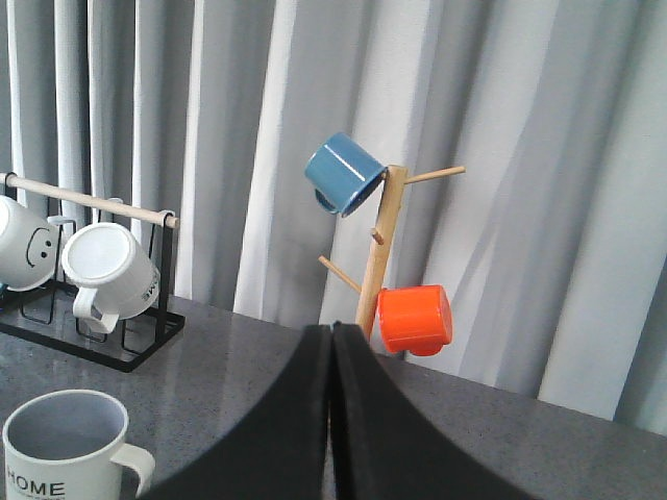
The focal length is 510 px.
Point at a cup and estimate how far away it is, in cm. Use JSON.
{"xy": [115, 275], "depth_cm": 54.3}
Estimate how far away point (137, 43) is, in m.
0.69
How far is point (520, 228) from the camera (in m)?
0.64
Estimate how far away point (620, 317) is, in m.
0.62
